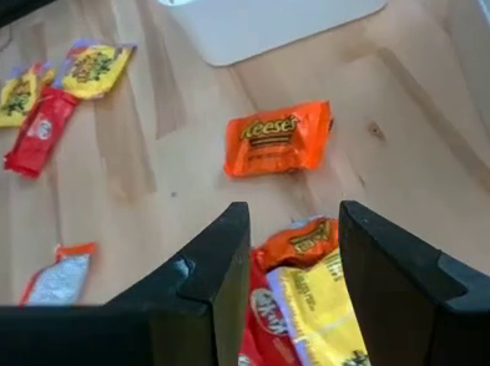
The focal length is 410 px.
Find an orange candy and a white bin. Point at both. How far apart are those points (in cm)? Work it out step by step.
Orange candy: at (277, 138), depth ≈ 29.7 cm
White bin: at (247, 1), depth ≈ 31.0 cm
Offset in the image plane ≈ 10.7 cm
Depth offset = 31.0 - 29.7 = 1.3 cm
Distance = √(offset in the image plane² + depth offset²) = √(10.7² + 1.3²) = 10.8 cm
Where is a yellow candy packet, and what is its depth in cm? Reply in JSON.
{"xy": [20, 92], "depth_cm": 40.7}
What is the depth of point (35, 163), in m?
0.360
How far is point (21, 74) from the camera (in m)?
0.418
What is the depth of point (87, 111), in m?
0.391
